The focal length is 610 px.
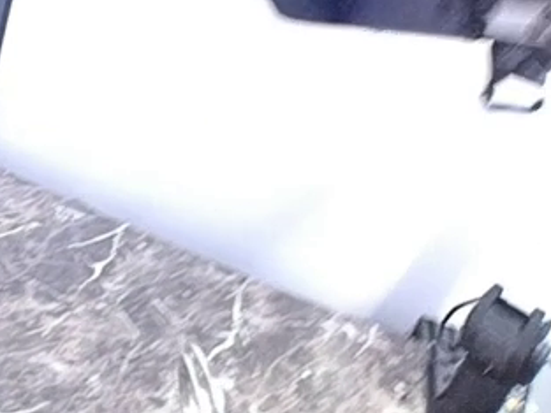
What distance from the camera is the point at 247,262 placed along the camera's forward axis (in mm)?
840

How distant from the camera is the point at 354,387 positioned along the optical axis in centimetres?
60.3

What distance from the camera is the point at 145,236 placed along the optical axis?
76.1 cm

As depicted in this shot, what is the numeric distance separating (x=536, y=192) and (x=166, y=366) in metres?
0.499

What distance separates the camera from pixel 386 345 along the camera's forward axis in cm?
70.2

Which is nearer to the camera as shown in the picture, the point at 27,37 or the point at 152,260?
the point at 152,260

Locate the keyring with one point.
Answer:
[201,396]

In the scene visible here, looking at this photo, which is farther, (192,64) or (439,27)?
(192,64)

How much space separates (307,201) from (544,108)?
331 mm

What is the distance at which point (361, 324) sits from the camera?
73.7 centimetres

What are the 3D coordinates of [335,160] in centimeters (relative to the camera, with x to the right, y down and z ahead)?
(7.7, -5.8, 77.5)

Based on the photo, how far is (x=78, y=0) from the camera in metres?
0.788

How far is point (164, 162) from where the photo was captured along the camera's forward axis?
0.827 metres

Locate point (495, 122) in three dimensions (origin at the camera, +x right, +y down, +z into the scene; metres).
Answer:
(0.276, -0.099, 0.718)

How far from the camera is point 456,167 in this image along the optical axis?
2.440 feet

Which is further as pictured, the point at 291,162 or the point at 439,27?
the point at 291,162

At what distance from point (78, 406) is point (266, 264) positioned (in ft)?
1.387

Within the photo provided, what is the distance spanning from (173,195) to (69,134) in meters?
0.183
